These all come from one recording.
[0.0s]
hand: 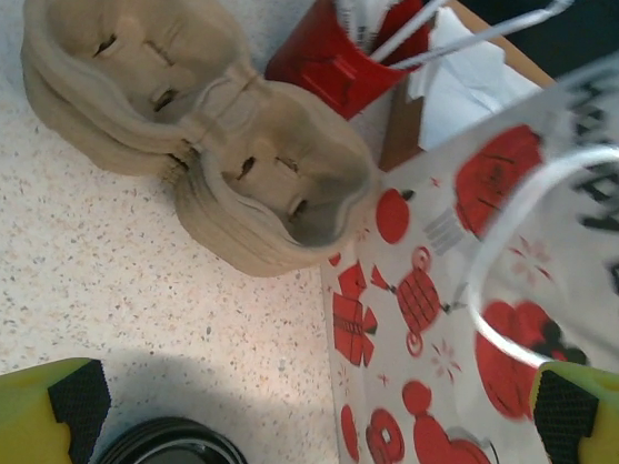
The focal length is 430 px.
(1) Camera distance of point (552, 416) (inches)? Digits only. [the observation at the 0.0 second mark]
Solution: 3.4
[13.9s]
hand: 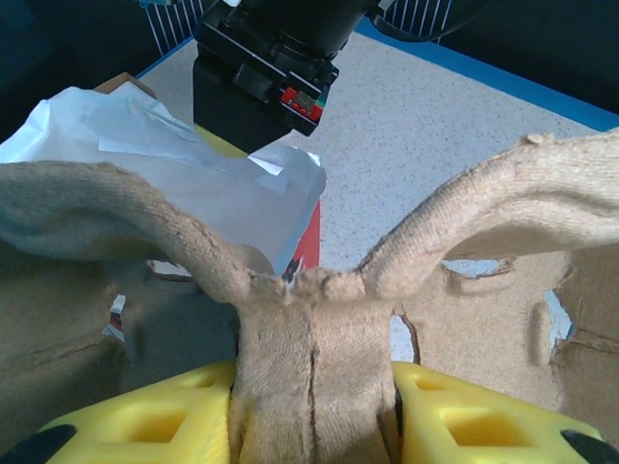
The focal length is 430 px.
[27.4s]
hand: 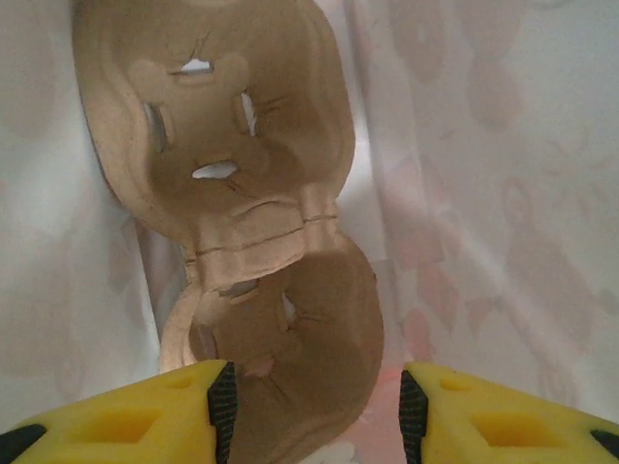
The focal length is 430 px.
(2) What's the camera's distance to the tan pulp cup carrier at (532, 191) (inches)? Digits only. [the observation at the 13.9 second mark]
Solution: 2.6
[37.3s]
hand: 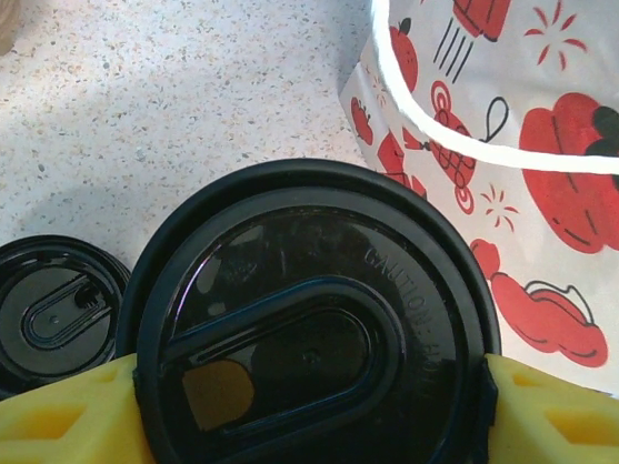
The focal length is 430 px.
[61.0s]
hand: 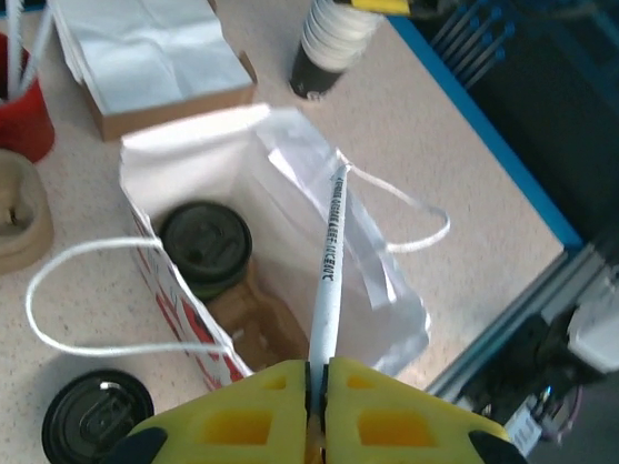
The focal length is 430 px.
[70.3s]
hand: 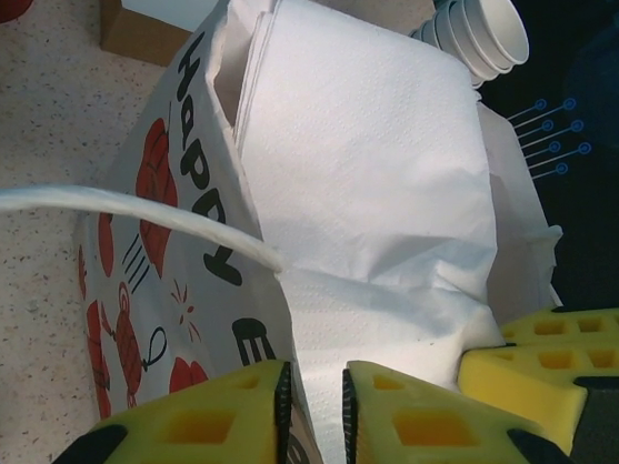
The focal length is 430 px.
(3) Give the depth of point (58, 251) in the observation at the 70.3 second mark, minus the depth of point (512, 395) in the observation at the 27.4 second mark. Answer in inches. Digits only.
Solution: 8.9
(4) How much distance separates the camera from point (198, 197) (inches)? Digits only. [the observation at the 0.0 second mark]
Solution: 9.7
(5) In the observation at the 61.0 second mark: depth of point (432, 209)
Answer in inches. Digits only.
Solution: 26.0
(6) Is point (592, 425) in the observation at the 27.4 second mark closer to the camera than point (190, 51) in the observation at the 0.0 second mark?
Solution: yep
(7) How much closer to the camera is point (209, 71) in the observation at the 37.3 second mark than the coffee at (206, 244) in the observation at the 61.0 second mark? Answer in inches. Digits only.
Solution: 3.2
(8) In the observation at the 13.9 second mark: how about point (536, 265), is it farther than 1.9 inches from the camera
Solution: yep
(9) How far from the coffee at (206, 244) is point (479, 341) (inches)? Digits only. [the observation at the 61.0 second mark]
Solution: 16.8
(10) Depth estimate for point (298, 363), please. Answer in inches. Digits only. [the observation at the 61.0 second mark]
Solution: 3.4
